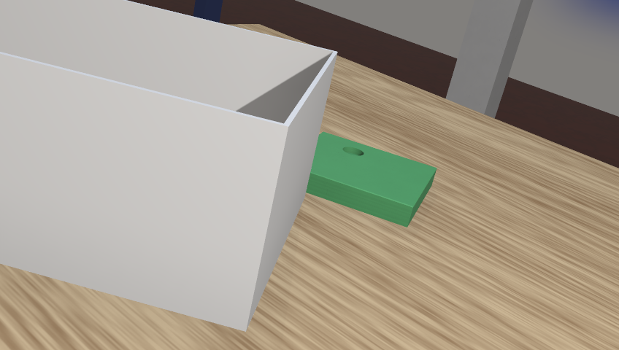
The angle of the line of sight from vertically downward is 68°.
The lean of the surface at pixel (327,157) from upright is 90°.
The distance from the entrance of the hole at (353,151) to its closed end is 0.4 cm.
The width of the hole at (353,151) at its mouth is 1.5 cm.
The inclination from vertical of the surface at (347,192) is 0°.
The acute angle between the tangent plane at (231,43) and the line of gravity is 0°.
